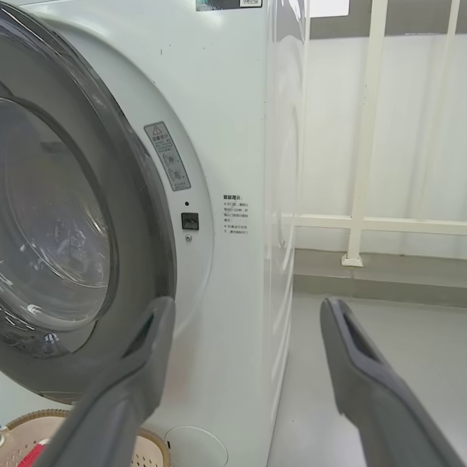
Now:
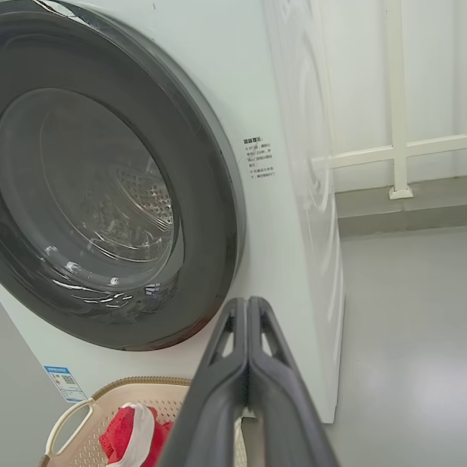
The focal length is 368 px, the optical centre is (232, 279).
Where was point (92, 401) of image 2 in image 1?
[5, 430]
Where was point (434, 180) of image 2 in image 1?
[383, 254]
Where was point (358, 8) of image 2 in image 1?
[340, 88]
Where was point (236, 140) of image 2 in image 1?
[216, 194]
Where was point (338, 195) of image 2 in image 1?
[297, 251]
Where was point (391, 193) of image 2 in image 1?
[343, 259]
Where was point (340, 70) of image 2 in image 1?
[315, 138]
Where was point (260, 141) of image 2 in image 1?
[239, 199]
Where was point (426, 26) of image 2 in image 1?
[396, 118]
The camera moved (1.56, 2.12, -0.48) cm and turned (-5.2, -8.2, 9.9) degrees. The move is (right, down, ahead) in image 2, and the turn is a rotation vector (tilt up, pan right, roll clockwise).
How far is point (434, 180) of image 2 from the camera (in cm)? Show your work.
Match in image 1: (383, 254)
Lens distortion: small
Without the rotation = (383, 254) rotated by (5.2, 8.2, -9.9) degrees = (441, 184)
Disparity in x = 441 - 434 = 7 px, too small to triangulate
Estimated depth ≈ 137.2 cm
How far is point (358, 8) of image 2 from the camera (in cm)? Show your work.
Match in image 1: (340, 88)
Lens distortion: too large to triangulate
Estimated depth ≈ 114.1 cm
